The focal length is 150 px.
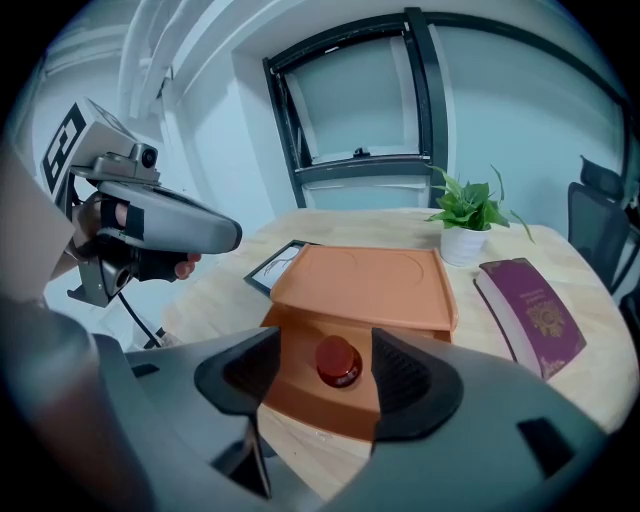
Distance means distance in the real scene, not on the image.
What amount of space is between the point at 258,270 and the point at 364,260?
285mm

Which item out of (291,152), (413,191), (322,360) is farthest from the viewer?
(291,152)

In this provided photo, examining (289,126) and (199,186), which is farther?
(199,186)

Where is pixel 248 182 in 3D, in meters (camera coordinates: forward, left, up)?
(0.863, 0.468, 0.461)

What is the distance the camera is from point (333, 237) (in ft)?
1.563

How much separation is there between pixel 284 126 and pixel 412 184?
90.0 cm

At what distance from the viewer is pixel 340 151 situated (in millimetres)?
968

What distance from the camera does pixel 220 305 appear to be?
0.316 m

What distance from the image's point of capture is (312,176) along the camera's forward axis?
0.981 meters

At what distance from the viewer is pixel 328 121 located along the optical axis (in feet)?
2.806

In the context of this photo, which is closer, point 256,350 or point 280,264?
point 256,350

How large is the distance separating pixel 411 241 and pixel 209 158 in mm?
1441

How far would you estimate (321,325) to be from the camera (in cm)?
22.9

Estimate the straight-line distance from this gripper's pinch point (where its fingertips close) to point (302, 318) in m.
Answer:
0.151

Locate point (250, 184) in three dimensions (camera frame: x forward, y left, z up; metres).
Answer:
(0.865, 0.454, 0.446)

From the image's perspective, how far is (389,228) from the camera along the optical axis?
454 mm

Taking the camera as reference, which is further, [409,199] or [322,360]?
[409,199]

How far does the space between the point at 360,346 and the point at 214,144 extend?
138.3 cm

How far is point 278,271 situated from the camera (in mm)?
372

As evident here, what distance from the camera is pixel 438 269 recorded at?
188mm

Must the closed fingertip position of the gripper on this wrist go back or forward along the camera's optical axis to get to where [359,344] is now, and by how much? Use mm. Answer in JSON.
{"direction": "forward", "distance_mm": 89}

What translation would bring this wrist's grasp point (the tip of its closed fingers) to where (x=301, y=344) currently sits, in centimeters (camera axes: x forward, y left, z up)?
(10.4, 2.4, -8.6)

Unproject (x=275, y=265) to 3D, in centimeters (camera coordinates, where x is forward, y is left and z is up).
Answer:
(39.5, 12.4, -3.0)

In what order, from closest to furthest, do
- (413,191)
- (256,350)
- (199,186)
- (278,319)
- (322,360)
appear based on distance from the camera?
(256,350)
(322,360)
(278,319)
(413,191)
(199,186)

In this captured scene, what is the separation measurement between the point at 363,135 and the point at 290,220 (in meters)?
0.777

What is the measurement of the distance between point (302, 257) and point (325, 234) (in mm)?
232

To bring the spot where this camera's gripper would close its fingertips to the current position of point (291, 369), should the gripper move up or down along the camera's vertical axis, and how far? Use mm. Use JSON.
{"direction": "down", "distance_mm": 111}
